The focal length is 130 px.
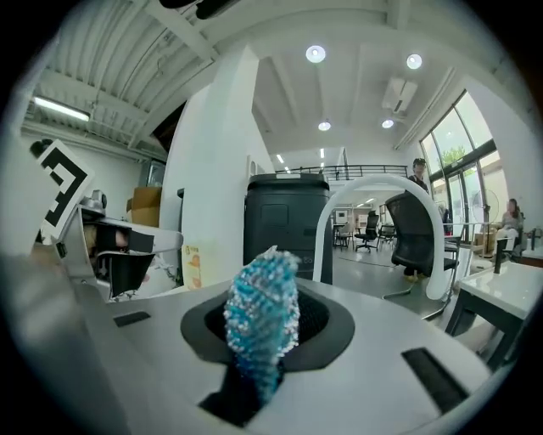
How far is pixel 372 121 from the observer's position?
368.8 cm

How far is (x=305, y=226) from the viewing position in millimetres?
692

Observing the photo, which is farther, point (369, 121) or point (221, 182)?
point (369, 121)

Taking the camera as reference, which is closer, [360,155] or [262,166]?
[262,166]

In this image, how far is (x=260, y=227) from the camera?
2.381 ft

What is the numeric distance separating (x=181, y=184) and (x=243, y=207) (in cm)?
95.5

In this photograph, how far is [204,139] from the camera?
52.4 centimetres

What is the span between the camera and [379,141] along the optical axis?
3.999 metres

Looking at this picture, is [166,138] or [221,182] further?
[166,138]

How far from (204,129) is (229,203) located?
0.406m

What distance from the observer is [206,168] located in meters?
0.499

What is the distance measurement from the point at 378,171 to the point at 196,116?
250.32 inches

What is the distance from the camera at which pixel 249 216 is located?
2.458ft

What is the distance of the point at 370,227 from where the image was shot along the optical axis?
9.678ft

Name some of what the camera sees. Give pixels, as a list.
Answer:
- blue mesh scrubber (261, 319)

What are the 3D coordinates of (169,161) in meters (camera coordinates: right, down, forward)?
(-1.055, -0.559, 1.054)

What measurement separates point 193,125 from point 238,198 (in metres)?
1.371

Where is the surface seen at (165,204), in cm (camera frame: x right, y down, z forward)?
(-102.7, -11.5, 103.4)
